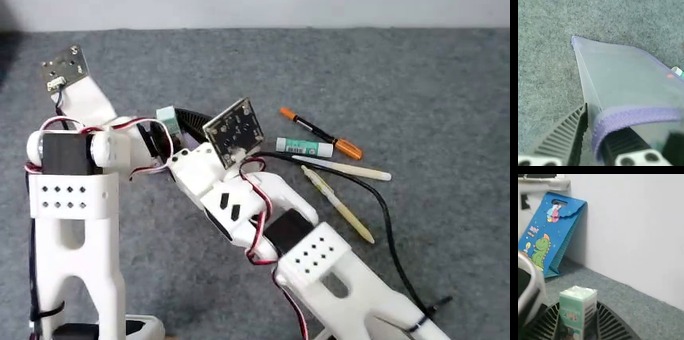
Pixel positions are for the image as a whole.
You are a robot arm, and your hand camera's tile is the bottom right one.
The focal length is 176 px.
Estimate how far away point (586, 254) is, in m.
0.605
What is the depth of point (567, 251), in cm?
66.9
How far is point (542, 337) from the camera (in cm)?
8.6
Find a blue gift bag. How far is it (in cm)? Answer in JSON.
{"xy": [550, 232], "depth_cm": 57.9}
